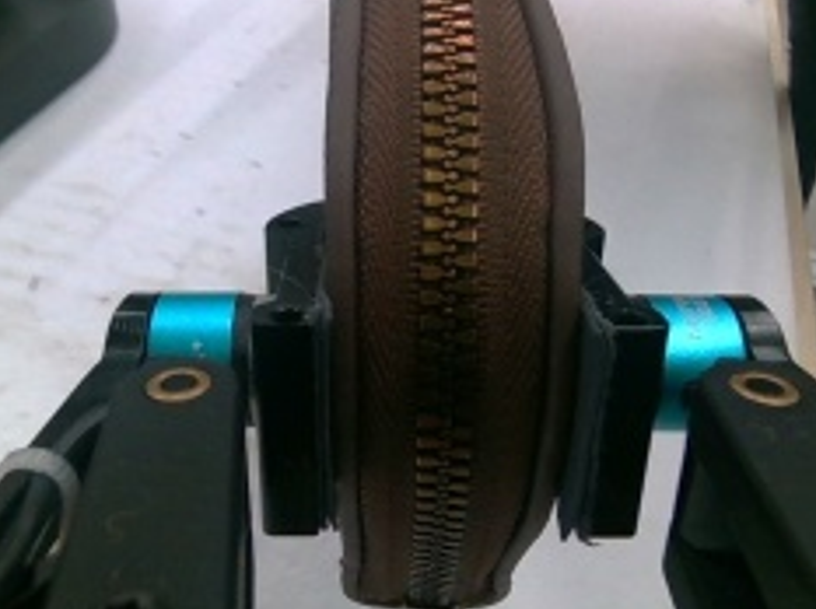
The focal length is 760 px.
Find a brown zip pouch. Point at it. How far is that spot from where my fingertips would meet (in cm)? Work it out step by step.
Where the fingertips would meet: at (425, 309), depth ≈ 11.4 cm
Brown zip pouch: at (457, 124), depth ≈ 7.4 cm
Ahead = object depth - fingertip depth = 7.4 - 11.4 = -4.0 cm
Right of the fingertips ≈ 0.0 cm
Down from the fingertips ≈ -2.1 cm
Total distance = √(ahead² + right² + down²) = √((-4.0)² + 0.0² + (-2.1)²) = 4.5 cm
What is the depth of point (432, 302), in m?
0.077
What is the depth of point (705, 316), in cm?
8.3
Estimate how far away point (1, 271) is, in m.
0.238
